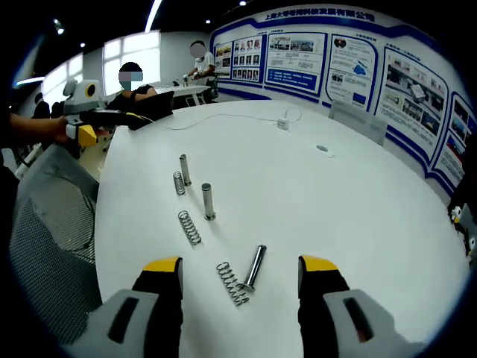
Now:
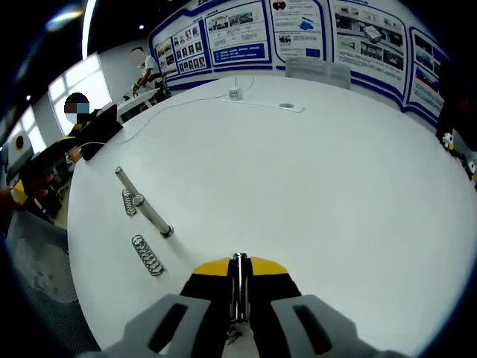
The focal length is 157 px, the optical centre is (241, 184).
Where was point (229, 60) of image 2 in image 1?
[280, 82]
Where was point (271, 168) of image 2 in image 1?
[297, 196]
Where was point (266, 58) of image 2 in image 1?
[315, 91]
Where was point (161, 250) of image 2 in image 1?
[201, 227]
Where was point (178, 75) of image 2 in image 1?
[230, 80]
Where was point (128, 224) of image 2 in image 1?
[175, 200]
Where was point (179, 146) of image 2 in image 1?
[229, 154]
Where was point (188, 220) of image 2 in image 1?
[229, 213]
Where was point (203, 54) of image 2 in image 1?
[258, 68]
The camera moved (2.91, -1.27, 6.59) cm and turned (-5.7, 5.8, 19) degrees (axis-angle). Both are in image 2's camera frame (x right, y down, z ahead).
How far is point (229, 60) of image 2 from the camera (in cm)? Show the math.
Match in image 1: (280, 82)
Lens distortion: too large to triangulate
Estimated depth ~ 197.7 cm
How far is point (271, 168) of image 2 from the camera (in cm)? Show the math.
Match in image 1: (297, 196)
Lens distortion: small
Corrected for the turn = (297, 196) rotated by (5.7, -5.8, -19) degrees = (278, 165)
Parallax in x = 278 - 271 = 7 px, too small to triangulate
Estimated depth ~ 20.5 cm
